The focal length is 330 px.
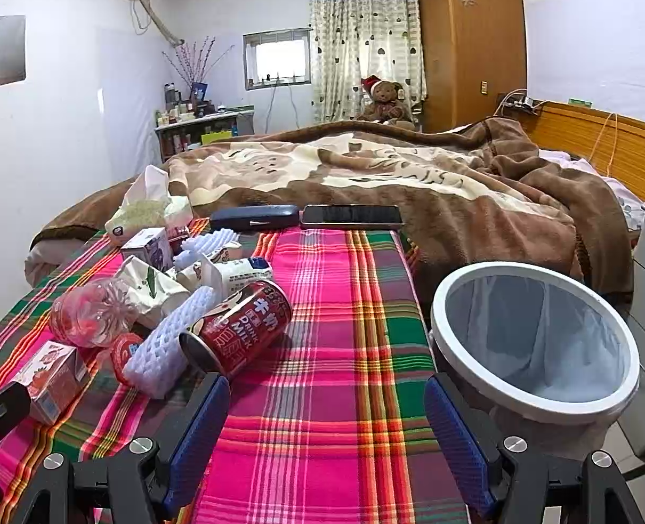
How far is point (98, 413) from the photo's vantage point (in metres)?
0.198

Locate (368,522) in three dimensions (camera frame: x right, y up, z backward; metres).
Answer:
(0.025, -0.139, -0.135)

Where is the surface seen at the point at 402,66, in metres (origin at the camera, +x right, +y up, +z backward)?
(0.641, 1.618, -2.302)

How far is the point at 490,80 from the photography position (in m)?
1.673

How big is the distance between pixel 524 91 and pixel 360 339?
224.6cm

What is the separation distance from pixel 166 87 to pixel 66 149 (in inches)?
51.04

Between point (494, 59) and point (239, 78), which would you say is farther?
point (239, 78)

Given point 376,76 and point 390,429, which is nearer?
point 390,429

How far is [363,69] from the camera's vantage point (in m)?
2.375

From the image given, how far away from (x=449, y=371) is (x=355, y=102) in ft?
8.705

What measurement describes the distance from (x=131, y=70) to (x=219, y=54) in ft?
2.734

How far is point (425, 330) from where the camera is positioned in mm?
284

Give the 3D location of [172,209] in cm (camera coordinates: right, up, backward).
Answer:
(-24.4, 9.0, -49.7)

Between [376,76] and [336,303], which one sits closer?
[336,303]

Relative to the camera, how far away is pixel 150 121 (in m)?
2.137

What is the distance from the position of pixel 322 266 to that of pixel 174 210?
0.280 m

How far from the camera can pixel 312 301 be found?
32.5cm

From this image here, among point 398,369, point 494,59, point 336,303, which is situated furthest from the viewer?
point 494,59

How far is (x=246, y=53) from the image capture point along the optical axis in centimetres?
236.4

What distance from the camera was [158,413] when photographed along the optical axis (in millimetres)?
204

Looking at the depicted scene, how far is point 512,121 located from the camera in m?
1.418

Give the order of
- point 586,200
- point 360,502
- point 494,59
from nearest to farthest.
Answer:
point 360,502, point 586,200, point 494,59

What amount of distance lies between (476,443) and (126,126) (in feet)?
8.141
